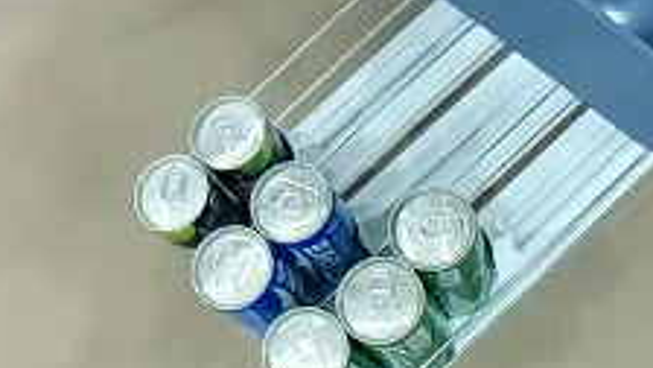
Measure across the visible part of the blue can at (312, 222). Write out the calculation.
Physical size ≈ 4.7 cm
Opposite edges: (277, 250), (340, 202)
Size in the image = √((340 - 277)² + (250 - 202)²) = 79 px
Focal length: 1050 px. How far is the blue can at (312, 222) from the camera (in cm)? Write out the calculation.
Depth = focal length · physical size / size in the image = 1050 · 4.7 / 79 = 62.5 cm
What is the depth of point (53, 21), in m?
0.853
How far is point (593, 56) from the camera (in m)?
0.488
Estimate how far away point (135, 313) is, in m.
0.769
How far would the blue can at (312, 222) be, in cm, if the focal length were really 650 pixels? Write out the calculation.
Depth = focal length · physical size / size in the image = 650 · 4.7 / 79 = 38.7 cm
